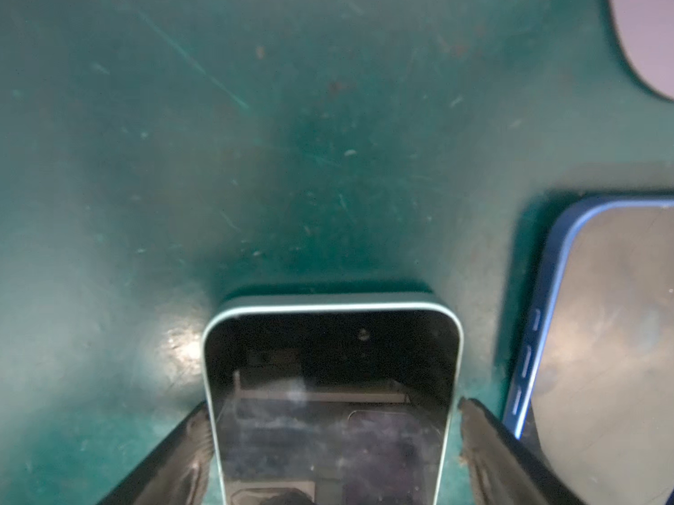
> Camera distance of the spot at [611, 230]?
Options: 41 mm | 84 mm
84 mm
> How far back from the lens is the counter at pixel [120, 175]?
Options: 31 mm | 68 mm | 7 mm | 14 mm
68 mm
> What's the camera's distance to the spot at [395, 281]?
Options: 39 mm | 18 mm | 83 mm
83 mm
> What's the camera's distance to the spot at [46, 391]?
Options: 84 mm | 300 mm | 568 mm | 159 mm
84 mm
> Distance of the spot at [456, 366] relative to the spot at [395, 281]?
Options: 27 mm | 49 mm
27 mm
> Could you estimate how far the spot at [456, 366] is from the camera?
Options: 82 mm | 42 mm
82 mm
